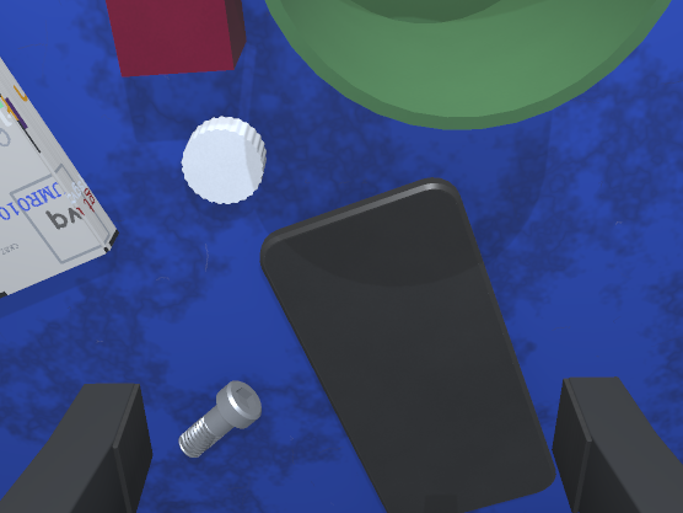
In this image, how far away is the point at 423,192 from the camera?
0.895 ft

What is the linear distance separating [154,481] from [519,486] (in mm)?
163

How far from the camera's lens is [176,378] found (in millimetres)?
325

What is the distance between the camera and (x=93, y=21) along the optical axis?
25.2 cm

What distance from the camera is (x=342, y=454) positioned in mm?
346

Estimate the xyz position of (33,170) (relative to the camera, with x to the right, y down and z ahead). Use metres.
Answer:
(-0.103, -0.029, 0.262)

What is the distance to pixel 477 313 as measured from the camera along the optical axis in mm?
298

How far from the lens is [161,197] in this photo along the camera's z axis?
0.930 feet

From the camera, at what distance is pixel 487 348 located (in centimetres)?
30.6

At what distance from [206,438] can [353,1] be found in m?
0.18

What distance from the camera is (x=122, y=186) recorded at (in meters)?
0.28

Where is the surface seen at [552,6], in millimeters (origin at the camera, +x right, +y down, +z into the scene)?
(57, -68, 209)

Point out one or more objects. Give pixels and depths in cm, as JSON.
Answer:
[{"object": "phone", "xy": [412, 351], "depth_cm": 30.7}, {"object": "cap", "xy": [224, 160], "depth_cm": 26.3}, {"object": "cube", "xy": [173, 10], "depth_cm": 21.8}, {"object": "bolt", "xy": [222, 417], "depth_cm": 31.6}]
